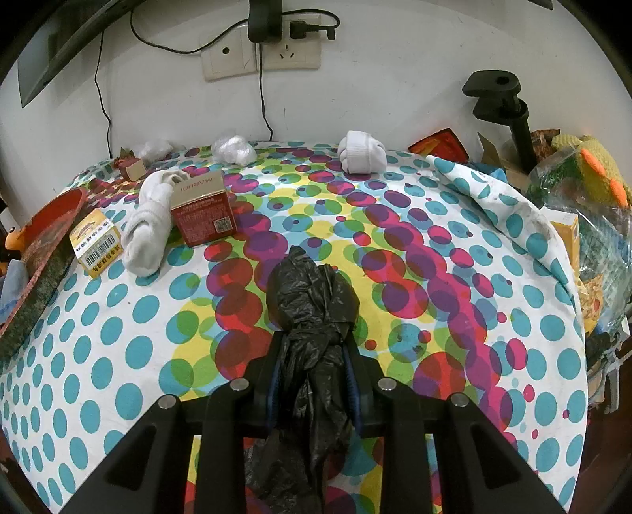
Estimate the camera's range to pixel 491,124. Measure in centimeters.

About 23.7 centimeters.

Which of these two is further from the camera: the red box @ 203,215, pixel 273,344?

The red box @ 203,215.

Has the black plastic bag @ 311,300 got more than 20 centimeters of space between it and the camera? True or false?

False.

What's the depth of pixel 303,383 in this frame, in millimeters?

About 90 millimeters.

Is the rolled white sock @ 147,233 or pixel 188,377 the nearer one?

Pixel 188,377.

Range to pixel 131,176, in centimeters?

About 28.3 centimeters.

